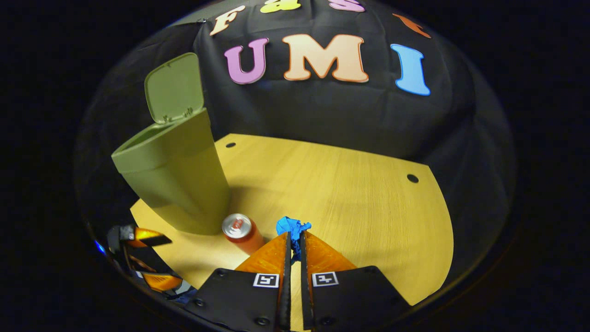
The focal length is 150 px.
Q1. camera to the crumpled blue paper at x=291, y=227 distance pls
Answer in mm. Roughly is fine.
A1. Depth: 146 mm.

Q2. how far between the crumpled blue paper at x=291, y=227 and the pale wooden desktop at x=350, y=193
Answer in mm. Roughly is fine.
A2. approx 330 mm

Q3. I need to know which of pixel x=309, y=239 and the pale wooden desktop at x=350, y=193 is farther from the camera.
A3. The pale wooden desktop at x=350, y=193 sits farther back.

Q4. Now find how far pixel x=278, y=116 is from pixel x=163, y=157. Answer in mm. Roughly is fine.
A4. About 635 mm.

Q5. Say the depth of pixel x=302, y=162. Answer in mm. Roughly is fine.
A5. About 581 mm.

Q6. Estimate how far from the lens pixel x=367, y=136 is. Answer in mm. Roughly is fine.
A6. About 584 mm from the camera.

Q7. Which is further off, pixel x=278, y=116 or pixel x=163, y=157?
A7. That would be pixel x=278, y=116.

